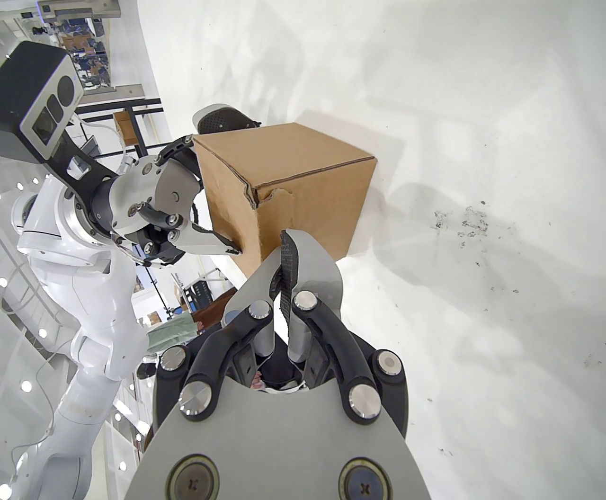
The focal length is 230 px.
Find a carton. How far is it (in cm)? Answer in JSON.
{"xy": [292, 190], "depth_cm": 11.2}
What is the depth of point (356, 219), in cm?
15.8
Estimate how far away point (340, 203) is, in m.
0.136
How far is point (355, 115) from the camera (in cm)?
13.0
